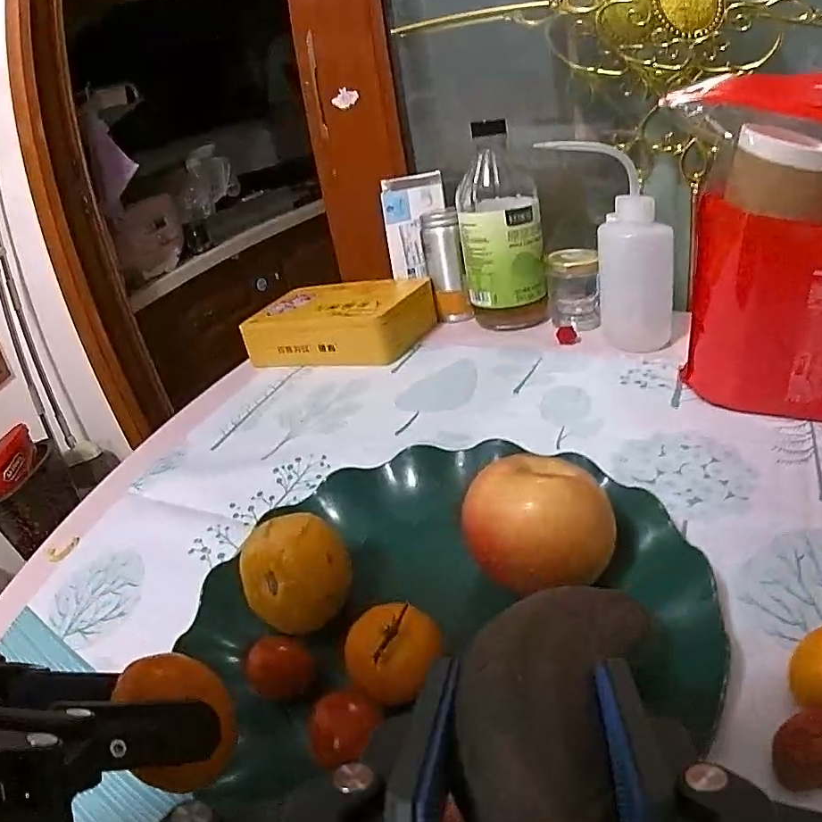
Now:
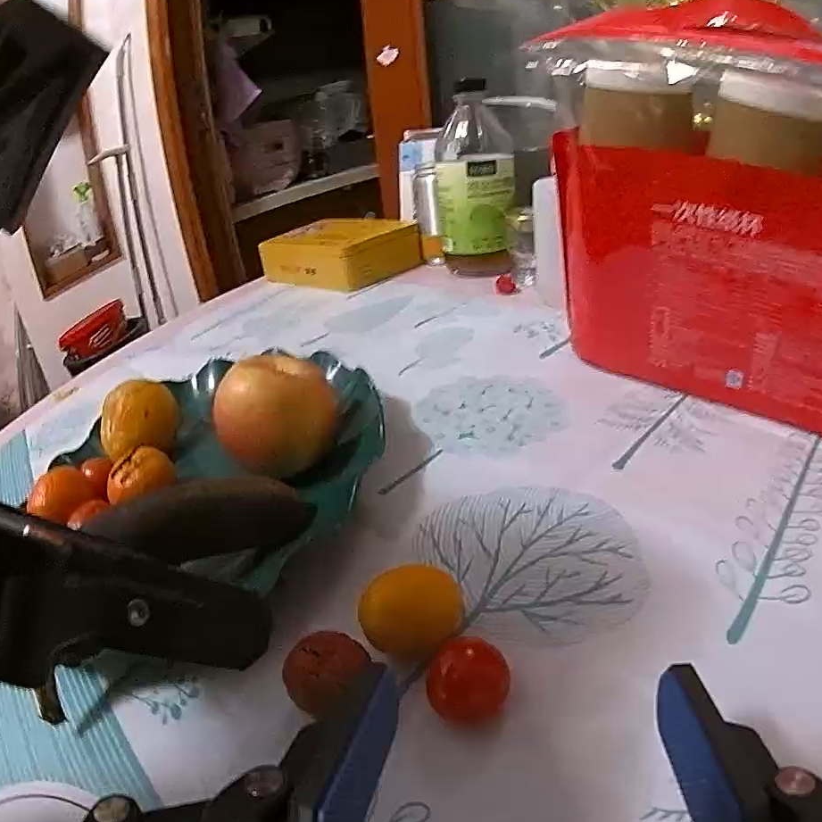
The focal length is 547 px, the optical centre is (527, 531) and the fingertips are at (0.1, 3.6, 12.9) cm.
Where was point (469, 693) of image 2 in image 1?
out of view
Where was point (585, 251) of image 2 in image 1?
[738, 310]
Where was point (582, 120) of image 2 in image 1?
[729, 188]
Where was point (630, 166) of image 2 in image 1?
[795, 237]
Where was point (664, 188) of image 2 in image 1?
out of view
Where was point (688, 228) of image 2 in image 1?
out of view
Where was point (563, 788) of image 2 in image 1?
out of view
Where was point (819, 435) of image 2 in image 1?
out of view
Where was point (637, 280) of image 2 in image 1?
[788, 333]
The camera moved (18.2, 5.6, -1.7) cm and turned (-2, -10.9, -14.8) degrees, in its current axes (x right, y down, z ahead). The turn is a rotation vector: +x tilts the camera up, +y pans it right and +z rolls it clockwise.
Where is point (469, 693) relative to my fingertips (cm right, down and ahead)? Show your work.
Match in image 1: out of view, so can't triangulate
Depth by eye ≈ 16.1 cm
Right of the camera ≈ -1.8 cm
Down from the camera ≈ 5.0 cm
From the fingertips = (right, down, depth) − fingertips = (-1.8, 5.0, 16.1) − (0.1, 3.6, 12.9) = (-1.9, 1.4, 3.2) cm
If I closed now, would that point be between the fingertips? no
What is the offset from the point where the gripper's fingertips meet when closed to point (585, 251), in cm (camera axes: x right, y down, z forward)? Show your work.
Match in image 1: (738, 310)
Lens distortion: too large to triangulate
Depth by eye ≈ 27.8 cm
Right of the camera ≈ 3.3 cm
Down from the camera ≈ -15.8 cm
From the fingertips = (right, down, depth) − fingertips = (3.3, -15.8, 27.8) − (0.1, 3.6, 12.9) = (3.2, -19.4, 14.9) cm
If I closed now, would that point be between the fingertips? no
